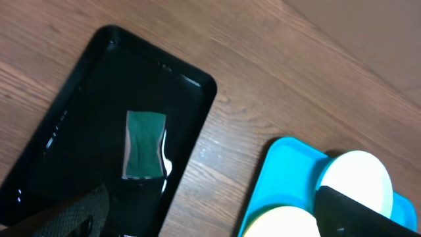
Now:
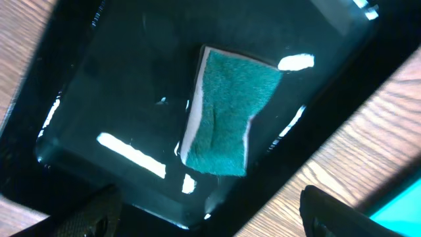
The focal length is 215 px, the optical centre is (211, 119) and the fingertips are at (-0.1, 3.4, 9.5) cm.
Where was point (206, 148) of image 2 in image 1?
[135, 162]
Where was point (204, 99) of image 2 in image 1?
[130, 135]
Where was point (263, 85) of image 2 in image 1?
[157, 122]
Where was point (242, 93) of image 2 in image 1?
[148, 128]
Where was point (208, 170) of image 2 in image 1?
[140, 175]
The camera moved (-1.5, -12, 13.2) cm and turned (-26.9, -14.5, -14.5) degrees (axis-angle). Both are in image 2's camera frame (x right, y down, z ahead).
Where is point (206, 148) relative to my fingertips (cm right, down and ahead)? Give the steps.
Match in image 1: (135, 162)
Lens distortion: small
With the camera's turn undone = (135, 162) rotated by (26.9, 14.5, 14.5) degrees = (196, 47)
Shift in y = 47 - 148 = -101 px
Pixels from centre = 47 - 119 = -72 px
Depth = (focal length × move down - pixels from centre × move ahead) / shift = (215 × (-12) - (-72) × 13.2) / (-101) = (-2580 - (-950.4)) / (-101) = -1629.6 / (-101) = 16.1 cm
Right of the camera = (x - centre x) × depth / focal length = (206 - 211) × 16.1 / 215 = -0.4 cm
Down from the camera = (y - centre y) × depth / focal length = (148 - 119) × 16.1 / 215 = 2.2 cm
From the fingertips = (right, down, depth) - fingertips = (-0.4, 2.2, 16.1) - (-0.1, 3.4, 9.5) = (-0.3, -1.2, 6.6) cm
Between the fingers? no
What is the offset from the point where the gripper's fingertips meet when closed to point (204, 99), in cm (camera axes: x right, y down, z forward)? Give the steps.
Match in image 1: (130, 135)
Lens distortion: small
With the camera's turn undone = (130, 135) rotated by (26.9, 14.5, 14.5) degrees = (195, 17)
Shift in y = 17 - 99 = -82 px
Pixels from centre = 17 - 119 = -102 px
Depth = (focal length × move down - pixels from centre × move ahead) / shift = (215 × (-12) - (-102) × 13.2) / (-82) = (-2580 - (-1346.4)) / (-82) = -1233.6 / (-82) = 15.0 cm
Right of the camera = (x - centre x) × depth / focal length = (204 - 211) × 15.0 / 215 = -0.5 cm
Down from the camera = (y - centre y) × depth / focal length = (99 - 119) × 15.0 / 215 = -1.4 cm
From the fingertips = (right, down, depth) - fingertips = (-0.5, -1.4, 15.0) - (-0.1, 3.4, 9.5) = (-0.4, -4.8, 5.5) cm
Between the fingers? no
